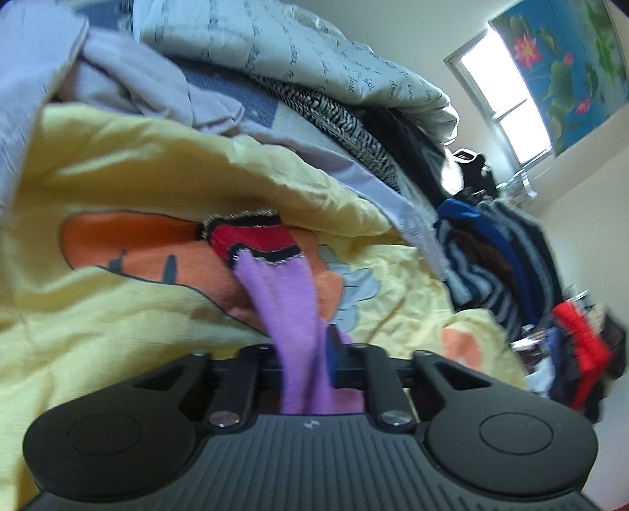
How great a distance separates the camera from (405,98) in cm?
54.9

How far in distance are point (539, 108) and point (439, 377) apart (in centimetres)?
221.2

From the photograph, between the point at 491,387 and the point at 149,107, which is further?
the point at 149,107

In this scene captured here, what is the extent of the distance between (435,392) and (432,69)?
177.8 cm

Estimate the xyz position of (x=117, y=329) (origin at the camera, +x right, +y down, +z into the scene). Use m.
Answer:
(-0.074, 0.026, 0.092)

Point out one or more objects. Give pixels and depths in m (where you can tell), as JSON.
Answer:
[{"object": "pale duvet", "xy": [298, 59], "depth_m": 0.360}, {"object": "floral curtain", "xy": [558, 66]}, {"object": "yellow quilt", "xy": [117, 157], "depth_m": 0.104}, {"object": "red-and-black cuff", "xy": [251, 239], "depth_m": 0.154}, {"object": "purple sleeve", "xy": [283, 291], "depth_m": 0.146}]

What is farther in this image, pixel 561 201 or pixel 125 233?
pixel 561 201

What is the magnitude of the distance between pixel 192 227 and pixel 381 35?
160.4cm

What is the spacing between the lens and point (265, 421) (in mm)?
59

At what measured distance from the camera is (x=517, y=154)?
5.535ft

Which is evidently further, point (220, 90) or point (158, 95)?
point (220, 90)

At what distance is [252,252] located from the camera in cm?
15.0

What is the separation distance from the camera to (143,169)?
114mm

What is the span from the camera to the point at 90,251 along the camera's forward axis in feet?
0.35

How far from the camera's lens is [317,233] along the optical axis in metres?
0.23

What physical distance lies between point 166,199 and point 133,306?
2.22 inches

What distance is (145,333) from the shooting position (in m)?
0.10

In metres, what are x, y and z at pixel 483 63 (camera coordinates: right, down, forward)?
(1.016, -1.168, 1.213)
